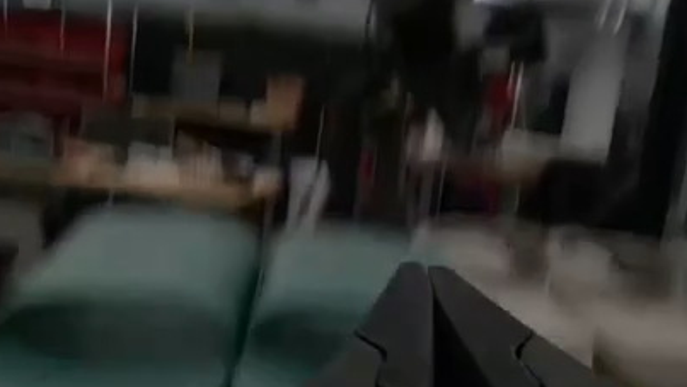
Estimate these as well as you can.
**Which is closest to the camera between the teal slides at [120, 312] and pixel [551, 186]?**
The teal slides at [120, 312] is nearer the lens.

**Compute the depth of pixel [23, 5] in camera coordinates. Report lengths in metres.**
That's 4.015 m.

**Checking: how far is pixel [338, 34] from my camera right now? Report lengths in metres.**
Close to 4.495 m.

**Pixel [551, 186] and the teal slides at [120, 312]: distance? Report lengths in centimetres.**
It's about 203.9 cm.

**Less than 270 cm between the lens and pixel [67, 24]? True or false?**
False

